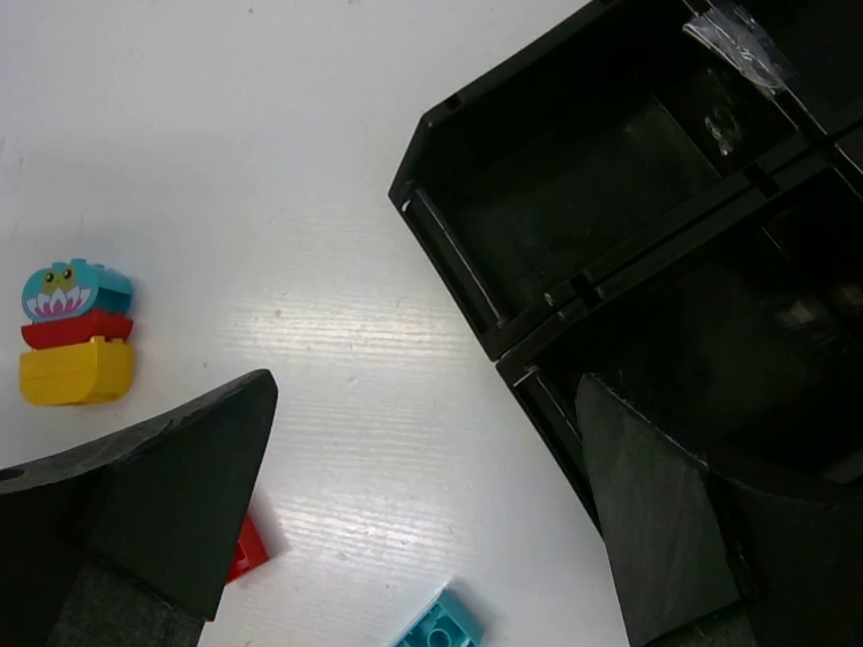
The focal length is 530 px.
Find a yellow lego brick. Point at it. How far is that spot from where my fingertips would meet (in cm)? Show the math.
Where the fingertips would meet: at (423, 386), depth ≈ 14.9 cm
Yellow lego brick: at (91, 371), depth ≈ 34.2 cm
Forward = object depth - fingertip depth = 34.2 - 14.9 = 19.3 cm
Right of the fingertips ≈ -22.4 cm
Down from the fingertips ≈ 1.5 cm
Total distance = √(forward² + right² + down²) = √(19.3² + (-22.4)² + 1.5²) = 29.6 cm
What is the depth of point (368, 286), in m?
0.342
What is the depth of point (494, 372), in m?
0.317
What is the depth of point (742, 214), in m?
0.226
